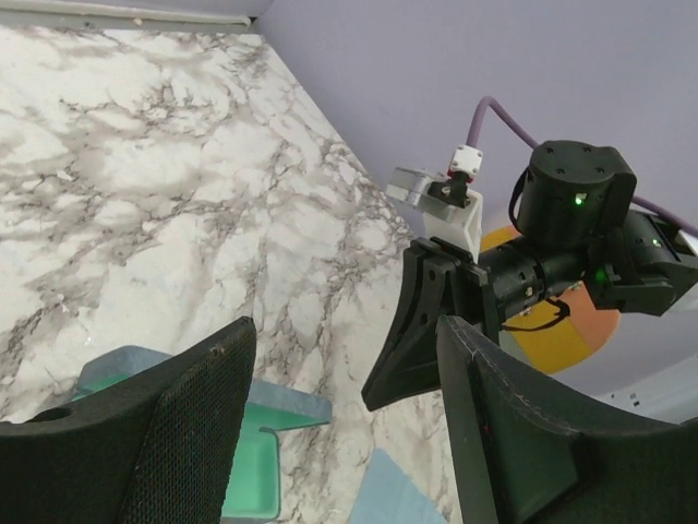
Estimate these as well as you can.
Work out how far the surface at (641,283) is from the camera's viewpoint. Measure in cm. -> 34.2 centimetres
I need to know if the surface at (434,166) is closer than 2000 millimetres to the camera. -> yes
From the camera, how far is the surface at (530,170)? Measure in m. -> 0.330 metres
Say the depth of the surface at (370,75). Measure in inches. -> 32.4 inches
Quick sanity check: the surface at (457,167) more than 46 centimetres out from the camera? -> no
